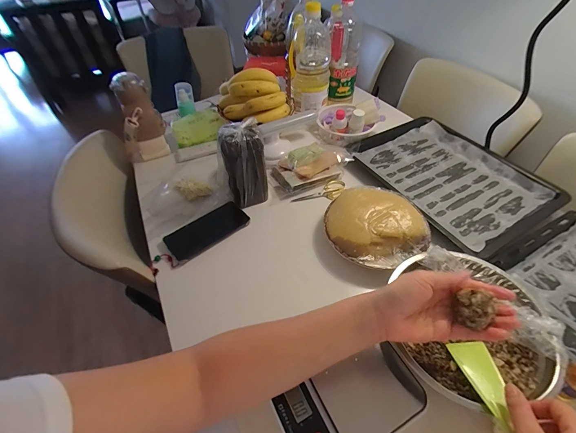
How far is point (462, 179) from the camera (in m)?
0.658
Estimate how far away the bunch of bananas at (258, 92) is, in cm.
75.0
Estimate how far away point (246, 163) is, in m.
0.565
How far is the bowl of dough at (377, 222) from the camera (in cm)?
55.6
